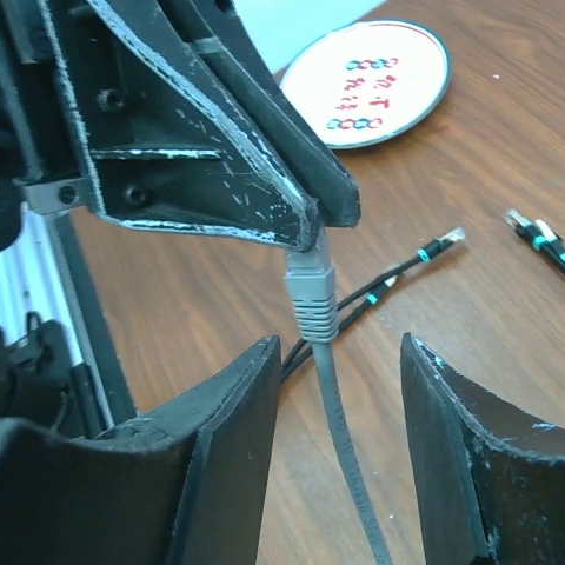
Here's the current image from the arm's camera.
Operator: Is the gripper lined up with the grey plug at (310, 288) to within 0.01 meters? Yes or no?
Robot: No
